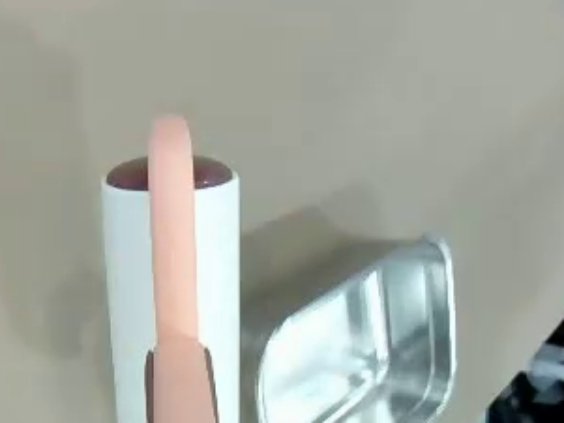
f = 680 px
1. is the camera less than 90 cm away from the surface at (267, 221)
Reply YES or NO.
YES
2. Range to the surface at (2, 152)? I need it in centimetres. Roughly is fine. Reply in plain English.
Depth: 26 cm.
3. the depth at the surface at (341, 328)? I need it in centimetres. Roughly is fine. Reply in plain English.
It's roughly 44 cm from the lens.
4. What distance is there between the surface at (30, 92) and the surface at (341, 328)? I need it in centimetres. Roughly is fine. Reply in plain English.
Around 26 cm, point to point.
